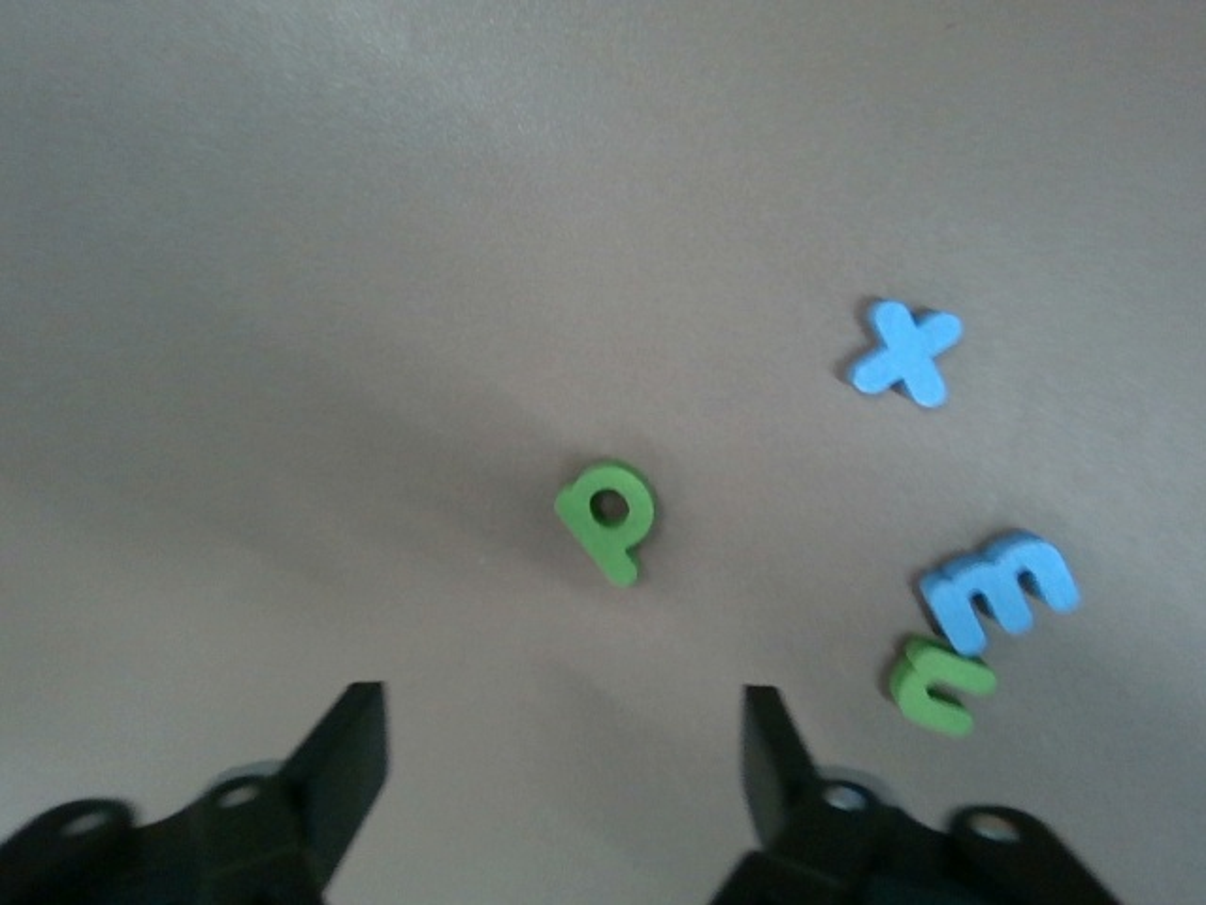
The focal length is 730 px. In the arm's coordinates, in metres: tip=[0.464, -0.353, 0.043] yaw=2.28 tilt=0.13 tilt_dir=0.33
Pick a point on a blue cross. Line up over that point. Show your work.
Blue cross: pixel (914, 340)
Where the gripper would land: (583, 631)
Gap right in the image ≈ 0.089 m
Gap up in the image ≈ 0.084 m
Image right, in the arm's axes = (cos(yaw), sin(yaw)) = (cos(2.28), sin(2.28)) = (-0.651, 0.759)
Image up, in the arm's axes = (-sin(yaw), cos(yaw)) = (-0.759, -0.651)
Move = gap right × image right + gap up × image up = 0.089 × (-0.651, 0.759) + 0.084 × (-0.759, -0.651) = (-0.122, 0.013) m
Goal = tip + move = (0.464, -0.353) + (-0.122, 0.013) = (0.342, -0.340) m
Length of the move = √((-0.122)² + 0.013²) = 0.123 m
Lined up before moving (within 0.02 m)? 0.123 ≥ 0.02, so no
